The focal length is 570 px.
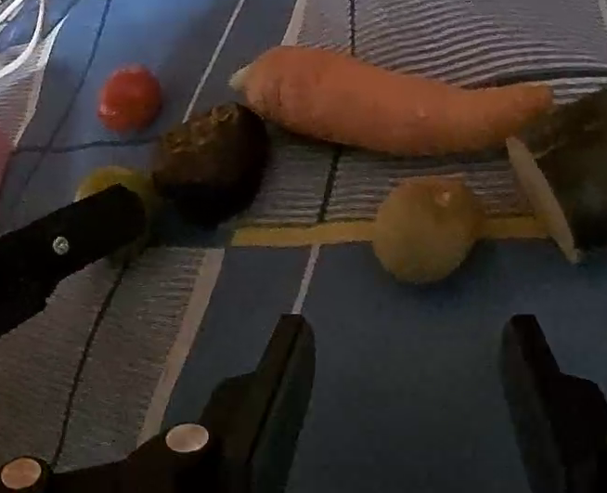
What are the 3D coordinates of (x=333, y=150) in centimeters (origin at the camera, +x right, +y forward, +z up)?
(1.0, 18.5, 3.1)

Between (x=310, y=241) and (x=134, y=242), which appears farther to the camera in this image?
(x=134, y=242)

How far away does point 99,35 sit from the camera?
297 millimetres

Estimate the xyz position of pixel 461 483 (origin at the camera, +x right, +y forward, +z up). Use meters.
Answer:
(0.033, 0.116, -0.054)

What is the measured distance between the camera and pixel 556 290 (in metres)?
0.127

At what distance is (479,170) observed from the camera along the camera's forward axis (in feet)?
0.504

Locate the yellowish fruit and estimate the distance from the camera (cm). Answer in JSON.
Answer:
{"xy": [429, 231], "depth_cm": 13.3}

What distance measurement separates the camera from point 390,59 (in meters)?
0.184

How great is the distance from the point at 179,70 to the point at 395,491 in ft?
0.674

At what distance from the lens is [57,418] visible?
0.589ft

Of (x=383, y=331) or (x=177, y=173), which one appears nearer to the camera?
(x=383, y=331)

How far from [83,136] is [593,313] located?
234 millimetres

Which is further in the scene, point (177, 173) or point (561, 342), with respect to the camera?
point (177, 173)

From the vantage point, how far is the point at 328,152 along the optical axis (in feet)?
0.608

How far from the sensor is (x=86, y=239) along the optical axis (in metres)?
0.160

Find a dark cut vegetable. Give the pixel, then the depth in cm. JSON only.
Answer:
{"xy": [591, 171], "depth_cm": 10.7}

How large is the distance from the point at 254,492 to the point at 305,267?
0.093 metres

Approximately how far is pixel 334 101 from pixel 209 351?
8.3 cm

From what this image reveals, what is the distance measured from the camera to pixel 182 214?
195 mm
